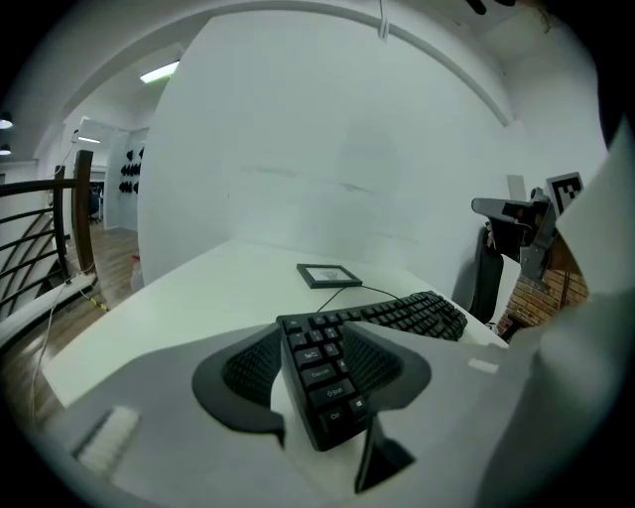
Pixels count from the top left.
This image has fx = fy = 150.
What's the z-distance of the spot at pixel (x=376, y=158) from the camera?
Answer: Maybe 515 mm.
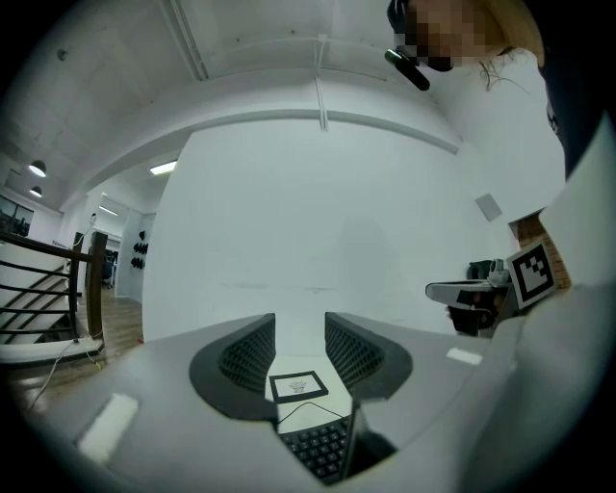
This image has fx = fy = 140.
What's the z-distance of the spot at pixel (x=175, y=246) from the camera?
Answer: Maybe 630 mm.
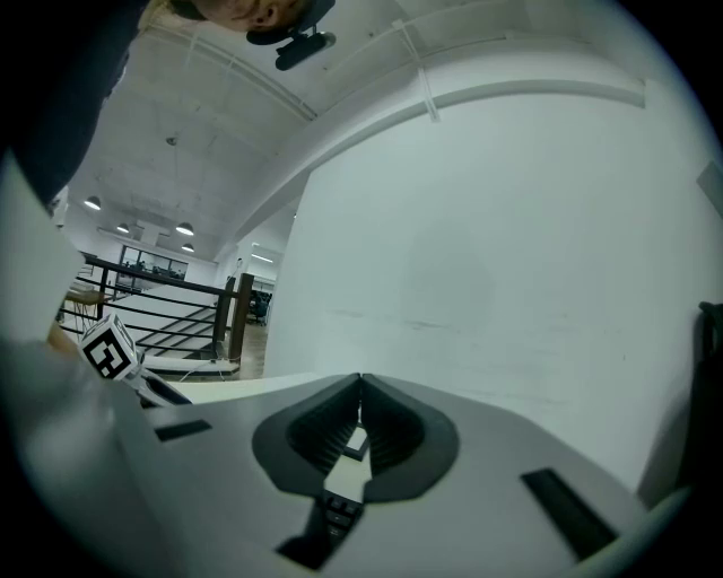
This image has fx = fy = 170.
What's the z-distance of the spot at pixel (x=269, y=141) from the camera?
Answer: Maybe 2339 mm.
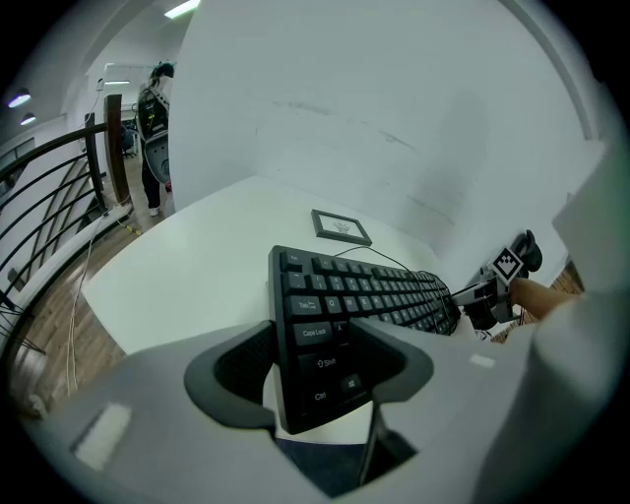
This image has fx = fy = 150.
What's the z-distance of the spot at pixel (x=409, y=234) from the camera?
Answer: Maybe 567 mm.
